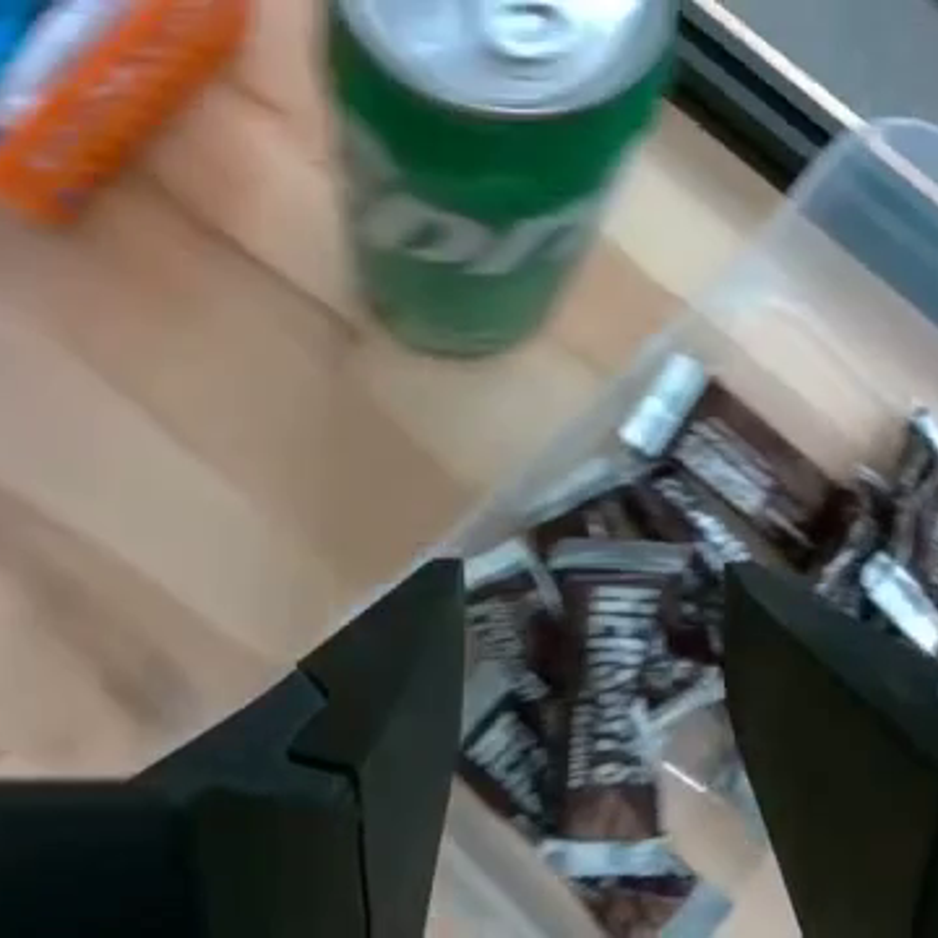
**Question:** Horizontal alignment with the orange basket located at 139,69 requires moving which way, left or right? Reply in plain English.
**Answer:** Relative to the end effector, the orange basket located at 139,69 falls on the left.

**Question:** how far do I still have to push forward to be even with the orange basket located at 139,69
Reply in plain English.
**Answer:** For the fingertips to be even with the orange basket located at 139,69, the arm must advance 0.139m.

